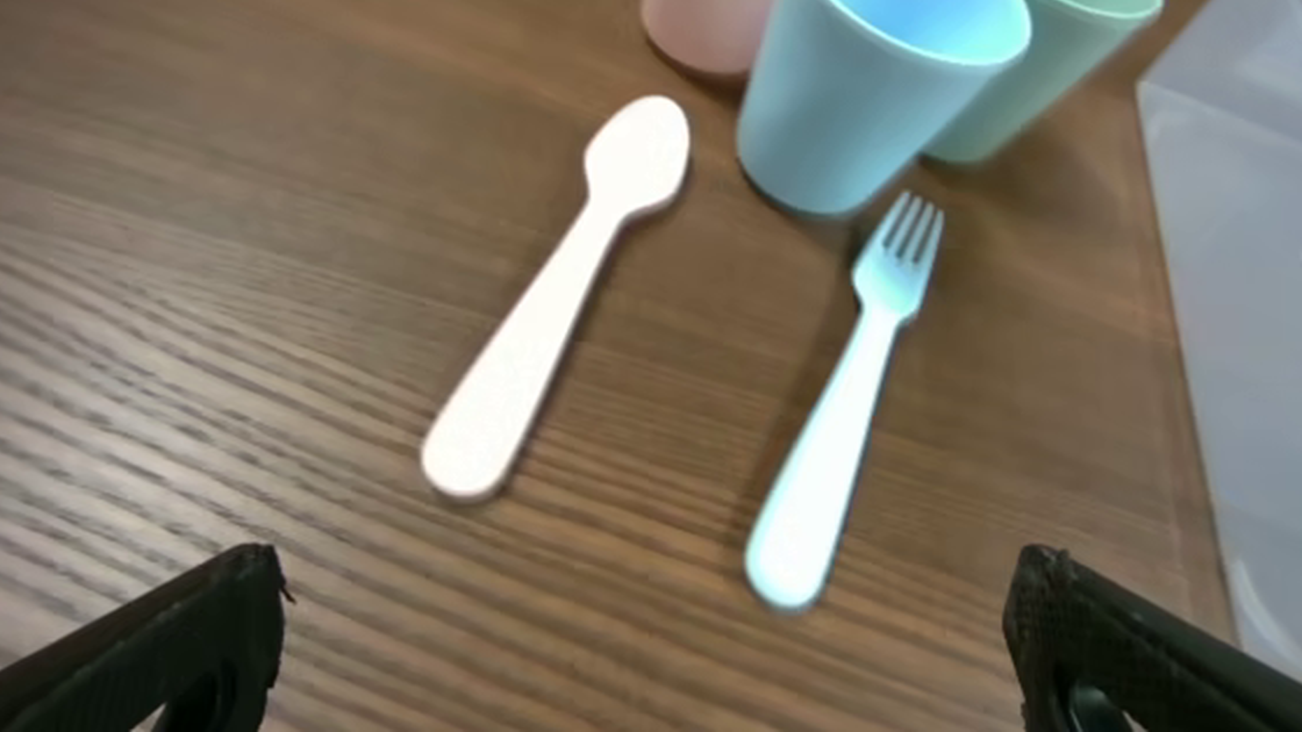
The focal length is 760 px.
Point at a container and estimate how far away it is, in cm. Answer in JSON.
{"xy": [1265, 91], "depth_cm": 29.3}
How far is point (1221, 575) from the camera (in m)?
0.239
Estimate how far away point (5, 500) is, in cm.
16.8
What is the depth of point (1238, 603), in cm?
23.4
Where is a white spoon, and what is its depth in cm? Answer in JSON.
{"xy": [640, 142], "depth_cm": 26.8}
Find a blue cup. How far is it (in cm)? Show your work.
Pixel: (863, 45)
Edges: (766, 34), (975, 97)
Apparent span = √((975 - 766)² + (97 - 34)²) = 218 px
Real span ≈ 6.5 cm
Distance = focal length × real span / apparent span = 760 × 6.5 / 218 = 22.7 cm
